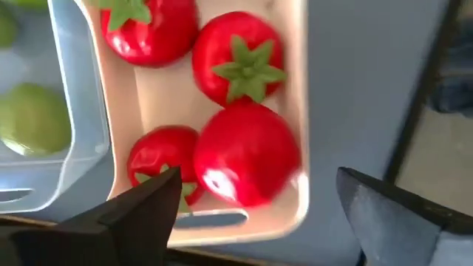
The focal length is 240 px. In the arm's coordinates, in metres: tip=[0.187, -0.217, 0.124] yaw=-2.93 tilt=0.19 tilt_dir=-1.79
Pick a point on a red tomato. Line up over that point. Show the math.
Red tomato: pixel (247, 157)
Where the gripper would land: (251, 158)
Error right in the picture: about -0.003 m
Error up in the picture: about 0.001 m
Picture right, in the arm's axes = (cos(yaw), sin(yaw)) = (cos(-2.93), sin(-2.93)) = (-0.978, -0.210)
Picture up, in the arm's axes = (-sin(yaw), cos(yaw)) = (0.210, -0.978)
Move = error right * picture right + error up * picture up = -0.003 * (-0.978, -0.210) + 0.001 * (0.210, -0.978) = (0.003, 0.000) m
Goal = tip + move = (0.187, -0.217) + (0.003, 0.000) = (0.190, -0.217) m
Distance to move = sqrt(0.003^2 + 0.000^2) = 0.003 m
Lined up already (within 0.02 m)? 0.003 < 0.02, so yes
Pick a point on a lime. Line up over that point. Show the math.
Lime: pixel (35, 124)
Where the gripper would land: (251, 158)
Error right in the picture: about -0.169 m
Error up in the picture: about 0.014 m
Picture right, in the arm's axes = (cos(yaw), sin(yaw)) = (cos(-2.93), sin(-2.93)) = (-0.978, -0.210)
Picture up, in the arm's axes = (-sin(yaw), cos(yaw)) = (0.210, -0.978)
Move = error right * picture right + error up * picture up = -0.169 * (-0.978, -0.210) + 0.014 * (0.210, -0.978) = (0.168, 0.022) m
Goal = tip + move = (0.187, -0.217) + (0.168, 0.022) = (0.355, -0.195) m
Distance to move = sqrt(0.168^2 + 0.022^2) = 0.169 m
Lined up already (within 0.02 m)? 0.169 >= 0.02, so no
